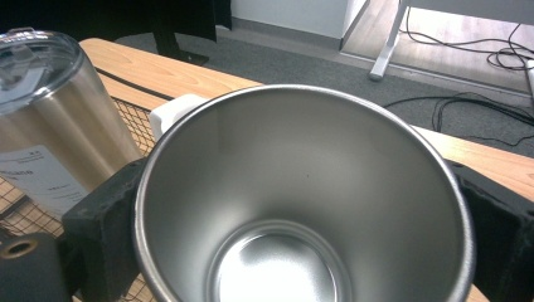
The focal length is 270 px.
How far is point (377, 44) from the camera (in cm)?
172.9
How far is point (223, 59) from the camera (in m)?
1.647
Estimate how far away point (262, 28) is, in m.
1.839
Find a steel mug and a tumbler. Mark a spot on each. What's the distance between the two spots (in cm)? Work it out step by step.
Steel mug: pixel (302, 201), depth: about 11.0 cm
Tumbler: pixel (51, 126), depth: about 16.1 cm
Gap across the image: about 14.7 cm
Depth gap = 16.1 - 11.0 = 5.1 cm
Distance = sqrt(gap across the image^2 + depth gap^2) = sqrt(14.7^2 + 5.1^2) = 15.6 cm
